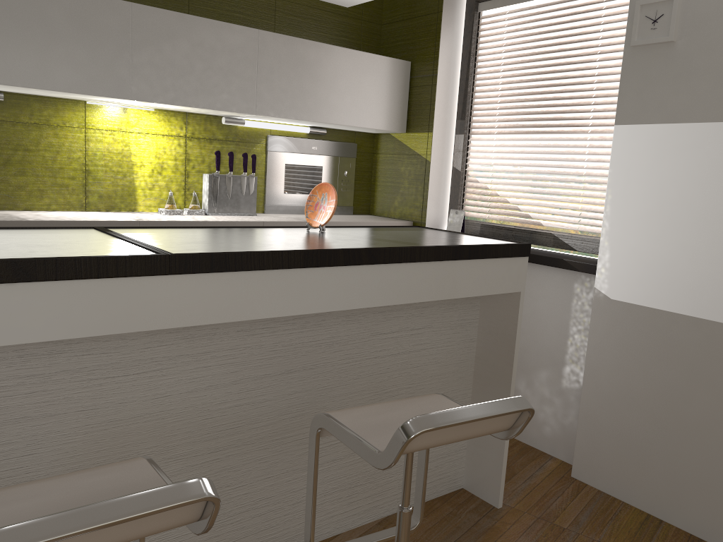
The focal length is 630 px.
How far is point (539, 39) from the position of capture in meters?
3.38

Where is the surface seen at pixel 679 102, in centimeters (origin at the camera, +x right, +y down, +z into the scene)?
(128, -68, 251)

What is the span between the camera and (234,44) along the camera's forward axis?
316cm

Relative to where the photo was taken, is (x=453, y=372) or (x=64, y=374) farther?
(x=453, y=372)

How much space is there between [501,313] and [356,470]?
2.82ft

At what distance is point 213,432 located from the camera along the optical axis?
1.99 m

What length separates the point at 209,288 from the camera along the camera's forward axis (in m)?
1.68

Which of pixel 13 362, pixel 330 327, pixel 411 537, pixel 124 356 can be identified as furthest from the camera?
pixel 411 537

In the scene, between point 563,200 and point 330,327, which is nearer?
point 330,327

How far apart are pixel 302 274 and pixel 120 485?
2.66 feet

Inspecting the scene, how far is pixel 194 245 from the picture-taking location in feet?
5.95

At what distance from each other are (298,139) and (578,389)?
215 cm

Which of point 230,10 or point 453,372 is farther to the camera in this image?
point 230,10

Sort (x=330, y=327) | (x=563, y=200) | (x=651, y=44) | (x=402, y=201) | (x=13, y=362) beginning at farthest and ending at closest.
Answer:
(x=402, y=201) > (x=563, y=200) > (x=651, y=44) > (x=330, y=327) > (x=13, y=362)

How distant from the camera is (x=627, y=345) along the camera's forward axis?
2.73m

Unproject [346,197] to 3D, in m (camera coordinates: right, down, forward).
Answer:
(-0.10, -0.48, 4.13)

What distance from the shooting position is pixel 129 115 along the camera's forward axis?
3223 millimetres

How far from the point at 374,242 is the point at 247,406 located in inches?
27.7

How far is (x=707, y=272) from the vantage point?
8.05 feet

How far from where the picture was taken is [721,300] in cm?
242

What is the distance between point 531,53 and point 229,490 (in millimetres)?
2711

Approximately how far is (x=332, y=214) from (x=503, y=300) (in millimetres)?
797

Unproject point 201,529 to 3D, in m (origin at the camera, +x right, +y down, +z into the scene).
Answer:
(-0.28, 0.46, 1.10)
